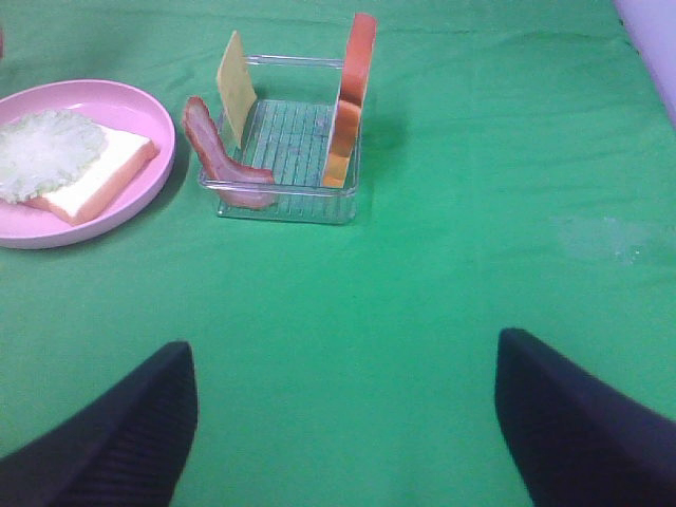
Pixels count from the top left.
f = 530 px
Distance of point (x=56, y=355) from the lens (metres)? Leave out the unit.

0.380

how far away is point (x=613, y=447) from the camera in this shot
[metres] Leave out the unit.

0.082

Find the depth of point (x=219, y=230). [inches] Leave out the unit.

18.0

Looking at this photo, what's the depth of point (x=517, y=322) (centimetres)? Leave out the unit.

40.4

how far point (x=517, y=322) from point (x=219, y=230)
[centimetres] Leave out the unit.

25.5

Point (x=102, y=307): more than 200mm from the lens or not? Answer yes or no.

Yes.

